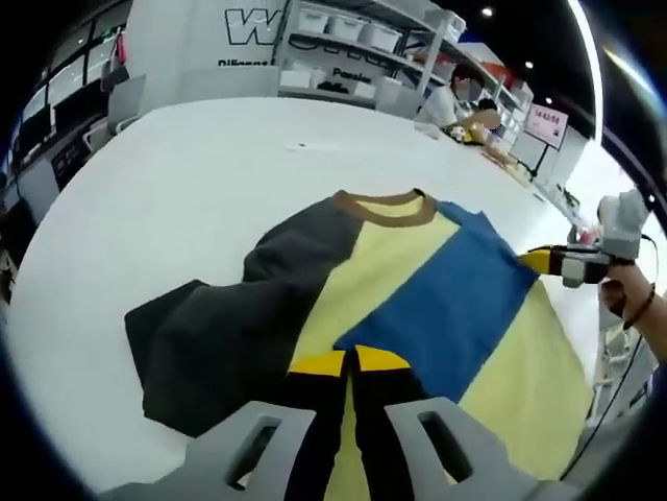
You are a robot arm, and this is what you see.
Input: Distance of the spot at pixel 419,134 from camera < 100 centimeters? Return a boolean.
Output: True
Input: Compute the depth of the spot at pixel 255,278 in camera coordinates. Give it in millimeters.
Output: Roughly 136 millimeters.
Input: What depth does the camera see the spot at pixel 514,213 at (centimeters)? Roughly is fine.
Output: Roughly 41 centimeters.
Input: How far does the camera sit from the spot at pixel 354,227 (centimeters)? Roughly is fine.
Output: Roughly 20 centimeters.
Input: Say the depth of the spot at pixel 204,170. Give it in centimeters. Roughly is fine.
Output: Roughly 23 centimeters.
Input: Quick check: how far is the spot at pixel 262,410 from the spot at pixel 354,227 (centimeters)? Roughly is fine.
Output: Roughly 17 centimeters.
